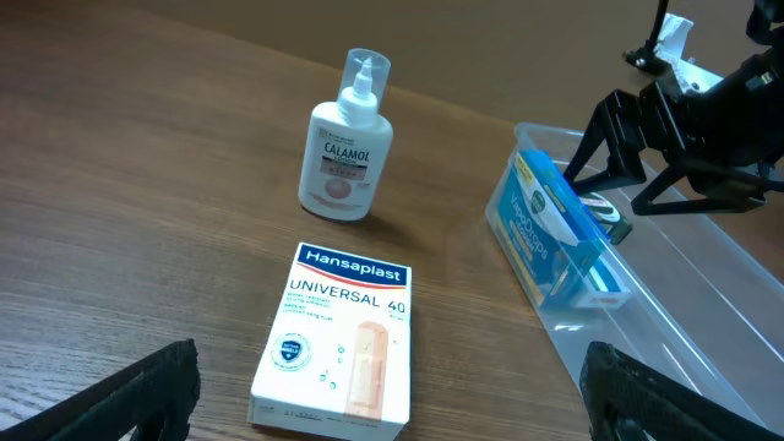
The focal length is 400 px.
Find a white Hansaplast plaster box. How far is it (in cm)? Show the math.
Location: (337, 337)
Opposite edges: (270, 332), (410, 356)
Size in pixels = sqrt((410 - 270)^2 + (356 - 332)^2) = 142 px
True size: about 8.0 cm
Depth = focal length * true size / size in pixels = 400 * 8.0 / 142 = 22.5 cm
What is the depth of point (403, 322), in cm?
24.3
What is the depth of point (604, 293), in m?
0.324
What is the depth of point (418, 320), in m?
0.296
